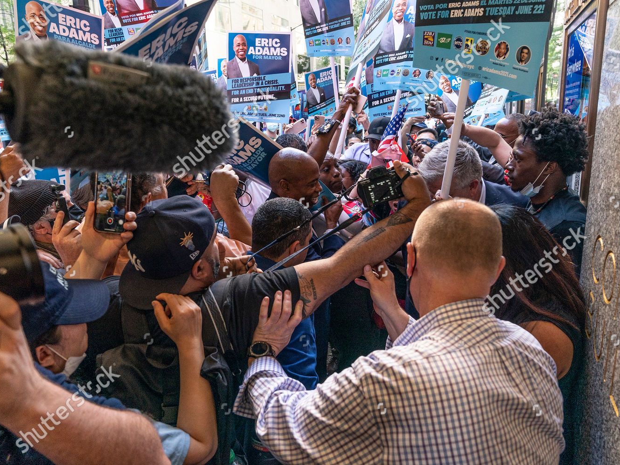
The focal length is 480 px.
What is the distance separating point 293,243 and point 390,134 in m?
2.54

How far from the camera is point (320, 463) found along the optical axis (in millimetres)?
1351

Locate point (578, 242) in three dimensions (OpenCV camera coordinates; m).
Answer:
(1.46, 0.06, 2.54)

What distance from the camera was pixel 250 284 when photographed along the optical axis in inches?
72.9

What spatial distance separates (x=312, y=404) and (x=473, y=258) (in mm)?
634

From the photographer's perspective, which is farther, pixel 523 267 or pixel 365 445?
pixel 523 267

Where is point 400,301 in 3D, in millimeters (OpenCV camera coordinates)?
(625, 472, 3267)

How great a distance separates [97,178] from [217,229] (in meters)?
1.94

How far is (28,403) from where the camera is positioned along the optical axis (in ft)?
3.26

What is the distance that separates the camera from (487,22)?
8.08ft

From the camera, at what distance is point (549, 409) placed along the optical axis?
1.33m

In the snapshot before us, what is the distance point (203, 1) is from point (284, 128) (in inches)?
297

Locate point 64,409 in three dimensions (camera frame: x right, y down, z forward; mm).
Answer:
(-549, 397, 1082)

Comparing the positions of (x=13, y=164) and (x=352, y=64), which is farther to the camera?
(x=352, y=64)

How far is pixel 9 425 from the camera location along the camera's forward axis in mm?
993

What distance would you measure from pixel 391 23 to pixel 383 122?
1.21 m

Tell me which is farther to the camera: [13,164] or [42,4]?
[42,4]

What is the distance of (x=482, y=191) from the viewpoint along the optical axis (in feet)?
10.8

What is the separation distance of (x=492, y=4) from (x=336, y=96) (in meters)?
4.60

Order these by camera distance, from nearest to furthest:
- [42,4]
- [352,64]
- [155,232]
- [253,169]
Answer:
[155,232]
[253,169]
[42,4]
[352,64]

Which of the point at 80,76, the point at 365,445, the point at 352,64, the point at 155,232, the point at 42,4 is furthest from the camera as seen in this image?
the point at 352,64

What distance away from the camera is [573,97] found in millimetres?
3558

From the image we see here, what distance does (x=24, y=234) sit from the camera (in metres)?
0.87
